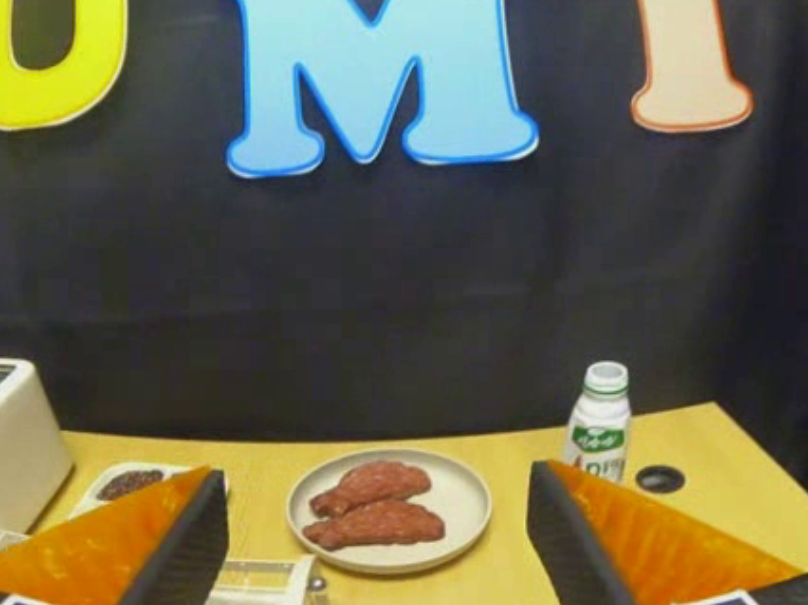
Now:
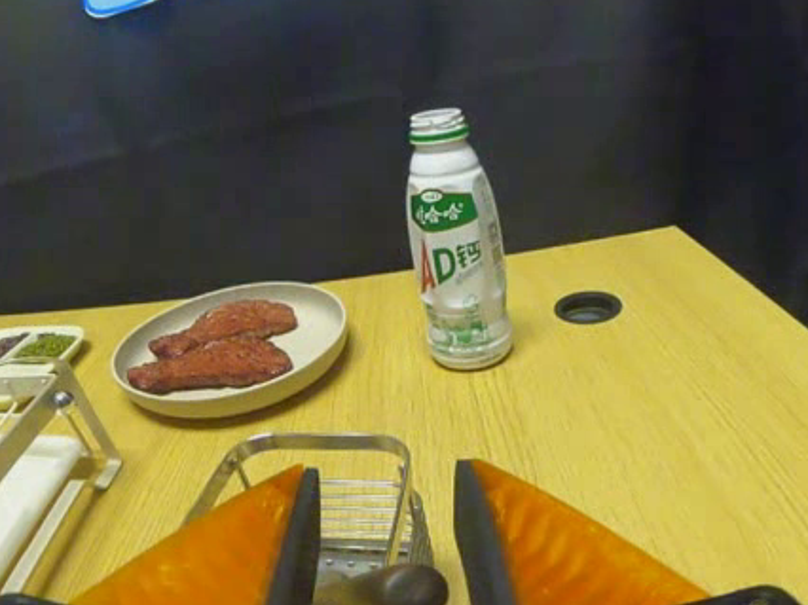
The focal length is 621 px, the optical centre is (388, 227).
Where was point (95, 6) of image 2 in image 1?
[240, 164]
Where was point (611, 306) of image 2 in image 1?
[676, 478]
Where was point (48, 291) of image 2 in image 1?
[153, 418]
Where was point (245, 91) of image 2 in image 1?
[385, 271]
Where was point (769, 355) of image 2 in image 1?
[791, 529]
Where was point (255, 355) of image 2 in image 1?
[415, 519]
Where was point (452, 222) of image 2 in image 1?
[605, 447]
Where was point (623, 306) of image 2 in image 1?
[685, 478]
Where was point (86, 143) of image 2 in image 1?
[217, 293]
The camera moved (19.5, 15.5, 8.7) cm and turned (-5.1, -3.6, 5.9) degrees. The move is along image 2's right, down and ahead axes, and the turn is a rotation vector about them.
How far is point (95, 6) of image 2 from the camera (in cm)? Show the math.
In image 1: (240, 164)
Lens distortion: too large to triangulate
Estimated depth ≈ 60.7 cm
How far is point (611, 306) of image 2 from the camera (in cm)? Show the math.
In image 1: (676, 478)
Lens distortion: too large to triangulate
Estimated depth ≈ 48.0 cm
